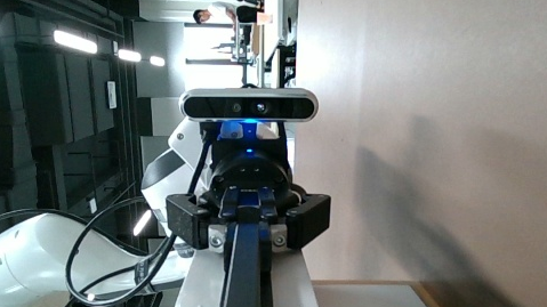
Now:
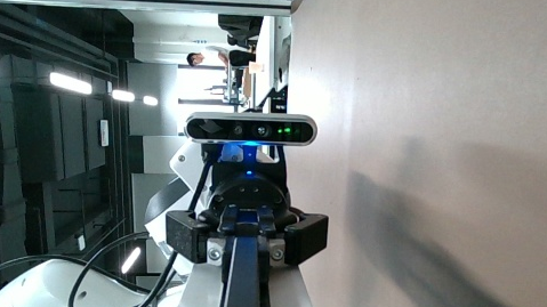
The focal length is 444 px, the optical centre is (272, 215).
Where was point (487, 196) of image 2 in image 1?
[516, 84]
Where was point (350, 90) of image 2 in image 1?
[363, 13]
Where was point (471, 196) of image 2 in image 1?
[497, 89]
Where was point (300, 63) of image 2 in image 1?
[310, 1]
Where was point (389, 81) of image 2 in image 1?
out of view
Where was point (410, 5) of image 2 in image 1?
out of view
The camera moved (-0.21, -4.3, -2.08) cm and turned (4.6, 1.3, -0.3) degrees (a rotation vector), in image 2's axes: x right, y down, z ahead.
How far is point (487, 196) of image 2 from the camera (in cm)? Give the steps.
Match in image 1: (516, 84)
Lens distortion: small
With the camera's turn undone = (516, 84) rotated by (-4.6, -1.3, 0.3) degrees = (499, 124)
Parallax in y = 124 - 196 = -72 px
Pixels from centre = 124 - 215 = -91 px
Depth = (focal length × move down - pixels from centre × move ahead) / parallax = (444 × (-4.3) - (-91) × (-2.08)) / (-72) = (-1909.2 - 189.28) / (-72) = -2098.48 / (-72) = 29.1 cm
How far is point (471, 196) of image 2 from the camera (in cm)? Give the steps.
Match in image 1: (497, 89)
Lens distortion: small
With the camera's turn undone = (497, 89) rotated by (-4.6, -1.3, 0.3) degrees = (481, 129)
Parallax in y = 129 - 196 = -67 px
Pixels from centre = 129 - 215 = -86 px
Depth = (focal length × move down - pixels from centre × move ahead) / parallax = (444 × (-4.3) - (-86) × (-2.08)) / (-67) = (-1909.2 - 178.88) / (-67) = -2088.08 / (-67) = 31.2 cm
